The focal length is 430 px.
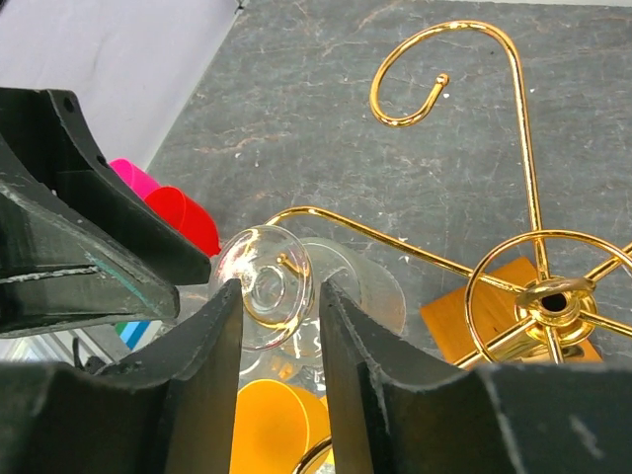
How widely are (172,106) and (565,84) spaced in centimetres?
67.0

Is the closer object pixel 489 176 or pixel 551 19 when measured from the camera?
pixel 489 176

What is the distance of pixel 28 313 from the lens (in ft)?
0.563

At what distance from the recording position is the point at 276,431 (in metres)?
0.360

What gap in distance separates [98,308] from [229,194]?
50.7 cm

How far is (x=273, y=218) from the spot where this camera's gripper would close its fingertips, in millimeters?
446

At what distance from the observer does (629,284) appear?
1.366 ft

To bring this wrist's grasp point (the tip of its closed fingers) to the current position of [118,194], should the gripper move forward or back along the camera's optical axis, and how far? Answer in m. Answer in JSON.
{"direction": "forward", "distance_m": 0.048}

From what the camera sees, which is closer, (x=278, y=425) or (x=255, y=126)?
(x=278, y=425)

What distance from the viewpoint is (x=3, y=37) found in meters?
0.591

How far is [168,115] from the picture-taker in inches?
33.16

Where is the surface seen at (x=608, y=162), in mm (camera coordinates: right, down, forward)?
(301, -77, 460)

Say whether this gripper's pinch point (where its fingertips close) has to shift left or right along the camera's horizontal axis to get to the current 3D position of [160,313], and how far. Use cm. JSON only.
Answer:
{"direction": "left", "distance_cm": 5.1}

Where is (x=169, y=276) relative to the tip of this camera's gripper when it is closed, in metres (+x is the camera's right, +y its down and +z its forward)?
(-0.059, 0.002, 0.055)

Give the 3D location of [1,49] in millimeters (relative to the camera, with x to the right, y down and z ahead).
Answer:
(-465, -277, 594)

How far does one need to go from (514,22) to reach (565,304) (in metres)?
0.541

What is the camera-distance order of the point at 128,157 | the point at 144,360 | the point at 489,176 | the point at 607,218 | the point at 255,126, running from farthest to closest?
the point at 128,157 → the point at 255,126 → the point at 489,176 → the point at 607,218 → the point at 144,360

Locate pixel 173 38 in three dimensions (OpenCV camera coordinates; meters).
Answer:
(-0.277, -0.385, 0.805)

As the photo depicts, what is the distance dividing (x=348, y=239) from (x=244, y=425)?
0.871ft

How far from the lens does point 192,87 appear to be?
81.1 cm

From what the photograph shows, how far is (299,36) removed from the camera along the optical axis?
2.378 ft

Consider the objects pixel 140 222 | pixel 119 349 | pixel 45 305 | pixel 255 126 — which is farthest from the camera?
pixel 255 126

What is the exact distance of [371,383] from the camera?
6.4 centimetres

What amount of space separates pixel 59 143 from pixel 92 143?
0.050 ft

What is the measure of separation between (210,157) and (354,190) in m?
0.277

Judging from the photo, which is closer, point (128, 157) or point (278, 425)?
point (278, 425)

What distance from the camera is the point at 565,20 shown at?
535mm
